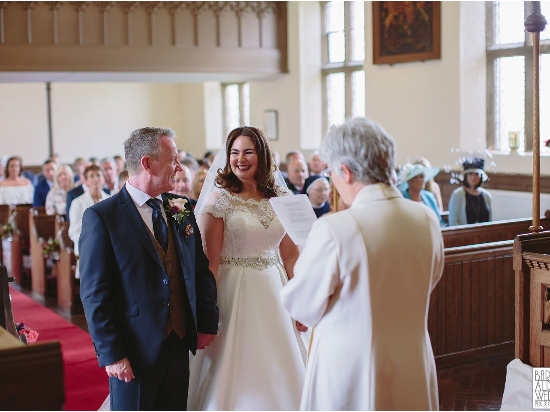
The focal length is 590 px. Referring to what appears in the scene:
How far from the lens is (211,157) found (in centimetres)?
1153

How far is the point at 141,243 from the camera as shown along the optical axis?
93.3 inches

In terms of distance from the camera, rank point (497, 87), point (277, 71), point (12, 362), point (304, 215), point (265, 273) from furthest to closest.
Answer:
point (277, 71)
point (497, 87)
point (265, 273)
point (304, 215)
point (12, 362)

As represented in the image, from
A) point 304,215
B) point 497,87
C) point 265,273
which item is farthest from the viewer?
point 497,87

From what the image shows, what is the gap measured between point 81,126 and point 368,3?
29.0 ft

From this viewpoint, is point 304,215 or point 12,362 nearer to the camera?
point 12,362

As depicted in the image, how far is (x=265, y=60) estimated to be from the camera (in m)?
12.7

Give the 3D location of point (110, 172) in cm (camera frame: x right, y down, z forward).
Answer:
(-238, -49, 858)

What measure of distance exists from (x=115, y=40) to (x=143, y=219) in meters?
9.52

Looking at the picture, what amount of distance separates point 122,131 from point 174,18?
5.84 metres

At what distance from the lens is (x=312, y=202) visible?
5.85 meters

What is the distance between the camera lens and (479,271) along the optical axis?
473 cm

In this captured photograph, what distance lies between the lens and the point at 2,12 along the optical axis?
10.2m

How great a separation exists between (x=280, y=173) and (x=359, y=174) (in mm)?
1535

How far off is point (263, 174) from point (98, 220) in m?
0.91

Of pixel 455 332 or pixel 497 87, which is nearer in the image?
pixel 455 332

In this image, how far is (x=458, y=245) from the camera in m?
5.43

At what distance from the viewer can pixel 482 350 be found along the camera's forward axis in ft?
15.5

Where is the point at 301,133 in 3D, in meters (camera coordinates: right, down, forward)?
(0.57, -1.58, 12.95)

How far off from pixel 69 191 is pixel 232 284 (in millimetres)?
4818

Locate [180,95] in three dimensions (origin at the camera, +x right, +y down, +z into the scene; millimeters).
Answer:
(-2761, -3229, 17283)

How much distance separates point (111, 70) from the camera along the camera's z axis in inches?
435

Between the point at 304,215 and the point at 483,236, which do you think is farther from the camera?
the point at 483,236
